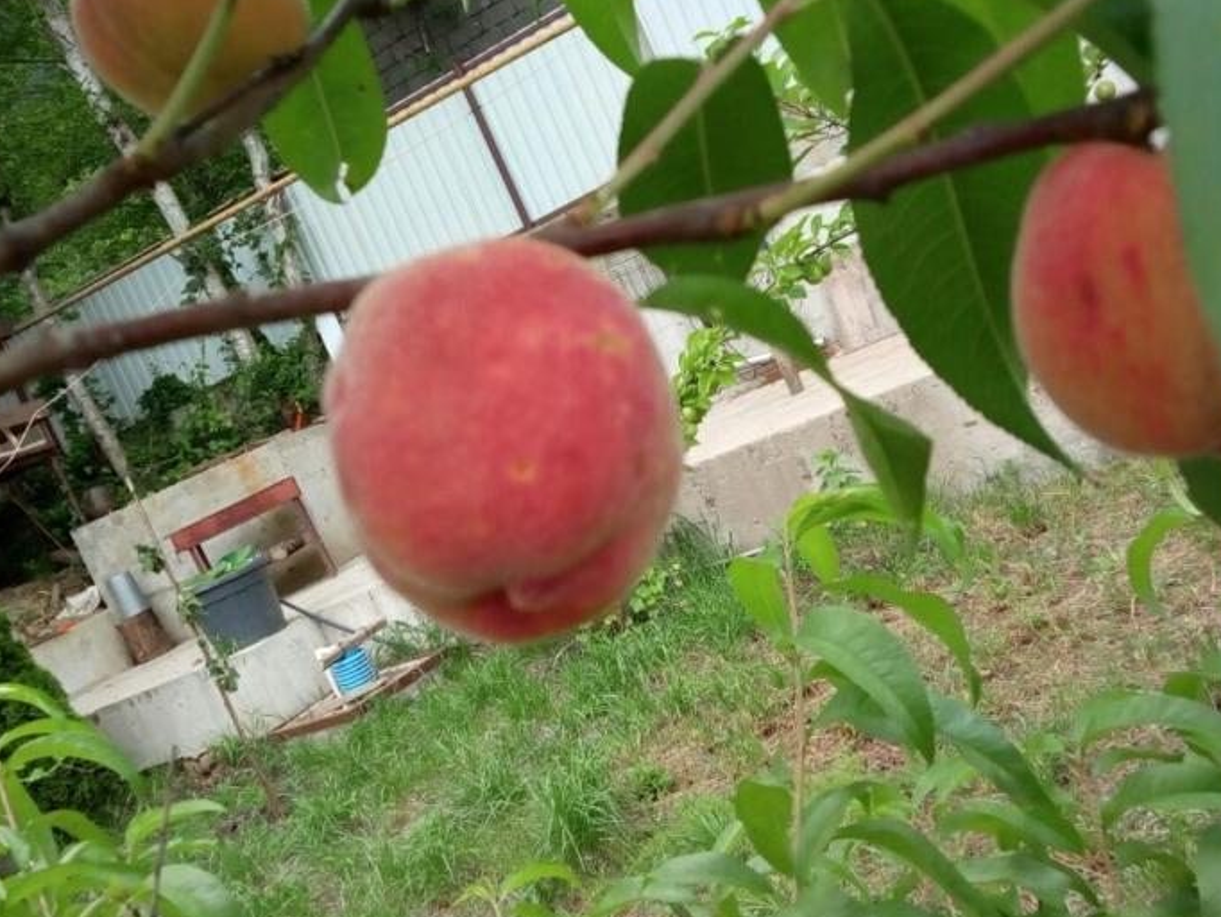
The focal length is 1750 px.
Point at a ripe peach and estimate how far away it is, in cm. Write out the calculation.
Position in the image: (505, 439)
Edges: (457, 248), (550, 633)
Apparent size = sqrt((550 - 457)**2 + (633 - 248)**2) = 396 px
Real size ~ 7.2 cm
Distance from the camera = focal length * real size / apparent size = 1750 * 7.2 / 396 = 31.8 cm
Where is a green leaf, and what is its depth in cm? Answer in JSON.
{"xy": [946, 214], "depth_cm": 34.8}
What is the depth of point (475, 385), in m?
0.32
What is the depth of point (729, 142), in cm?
35.6
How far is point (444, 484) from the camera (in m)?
0.32
